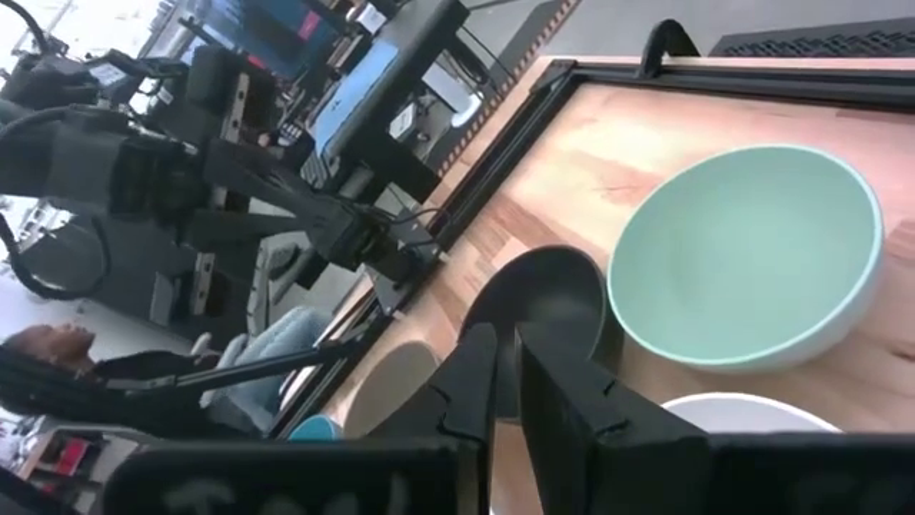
(1) Suppose two grippers wait at opposite side edges of the image. Which one, left or right, has the shorter reach to the turquoise bowl at column 741, row 278?
Solution: Right
(2) Suppose a robot must pull the turquoise bowl at column 741, row 278, not push it, so it ends up further off-centre in the image. Which side of the turquoise bowl at column 741, row 278 should the gripper hold, right or left?
Solution: Right
